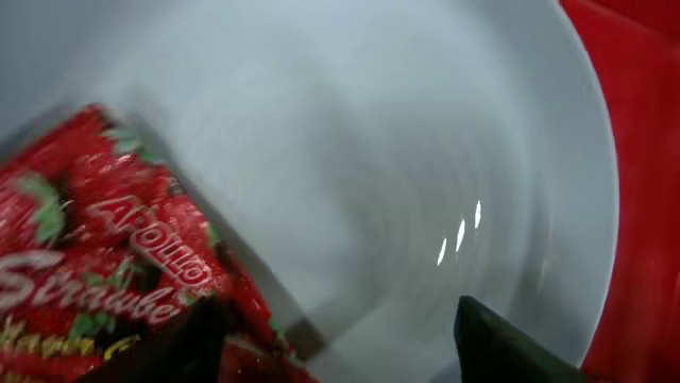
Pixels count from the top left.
* **EE vertical move in image to aim at the round light blue plate at (371, 160):** up
* **TCP correction for the small red printed snack wrapper at (106, 239):** left: 2 in and up: 1 in
* **the round light blue plate at (371, 160) side relative to gripper (left/right):** right
